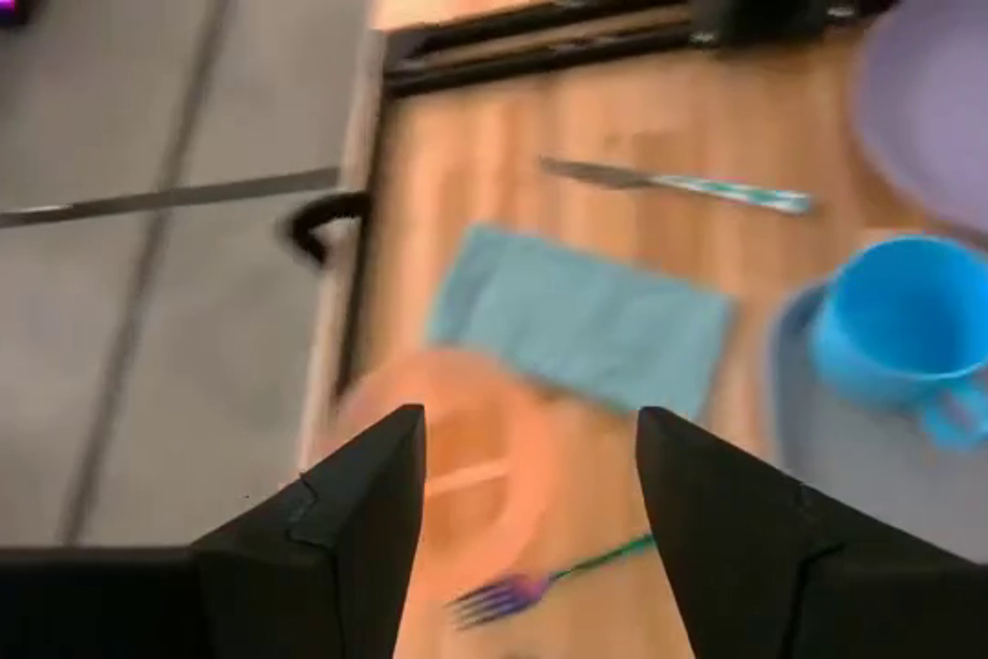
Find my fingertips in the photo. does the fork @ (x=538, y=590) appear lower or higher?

In the photo, the fork @ (x=538, y=590) appears lower than the fingertips.

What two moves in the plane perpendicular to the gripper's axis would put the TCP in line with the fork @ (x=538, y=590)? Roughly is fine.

The in-plane displacement from the gripper axis to the fork @ (x=538, y=590) amounts to 3 centimeters to the right and 26 centimeters down.

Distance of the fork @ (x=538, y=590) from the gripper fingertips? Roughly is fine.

36 centimeters.

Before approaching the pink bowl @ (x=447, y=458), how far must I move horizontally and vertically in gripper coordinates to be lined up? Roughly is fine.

Move the gripper 4 centimeters to the left and 20 centimeters down.

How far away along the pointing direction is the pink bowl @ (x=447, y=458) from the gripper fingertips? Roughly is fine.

About 32 centimeters, forward only.

